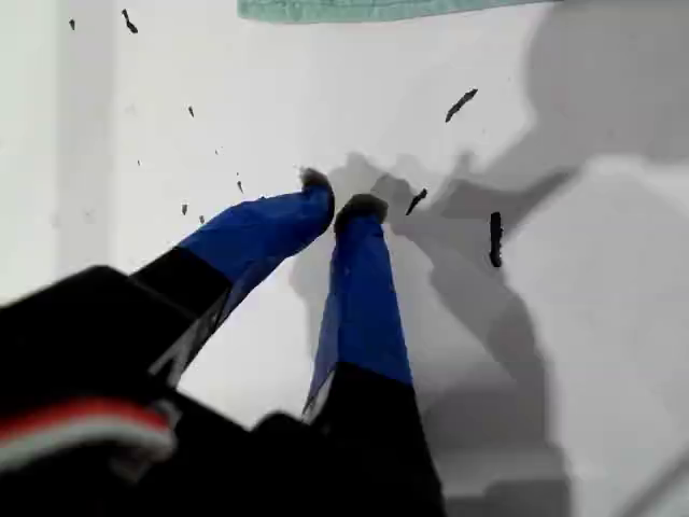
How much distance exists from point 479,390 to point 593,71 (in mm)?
105

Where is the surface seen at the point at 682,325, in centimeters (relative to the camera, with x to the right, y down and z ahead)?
(9.3, 1.8, 14.5)

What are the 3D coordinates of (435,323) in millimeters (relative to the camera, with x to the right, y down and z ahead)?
(32, 22, 181)

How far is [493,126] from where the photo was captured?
15.3cm

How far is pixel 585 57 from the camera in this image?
0.138 m

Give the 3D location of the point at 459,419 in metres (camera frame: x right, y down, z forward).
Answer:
(0.042, 0.057, 0.188)

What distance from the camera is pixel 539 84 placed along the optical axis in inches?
5.68

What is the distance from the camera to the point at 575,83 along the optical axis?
0.460ft

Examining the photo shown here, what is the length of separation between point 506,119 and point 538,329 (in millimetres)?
65

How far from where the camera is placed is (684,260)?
14.1cm

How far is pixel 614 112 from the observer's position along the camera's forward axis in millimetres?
137

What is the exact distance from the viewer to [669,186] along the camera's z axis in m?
0.137

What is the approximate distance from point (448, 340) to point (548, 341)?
3.2 centimetres

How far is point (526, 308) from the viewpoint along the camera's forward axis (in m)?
0.165

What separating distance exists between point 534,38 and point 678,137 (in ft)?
0.145

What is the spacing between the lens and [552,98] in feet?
0.471
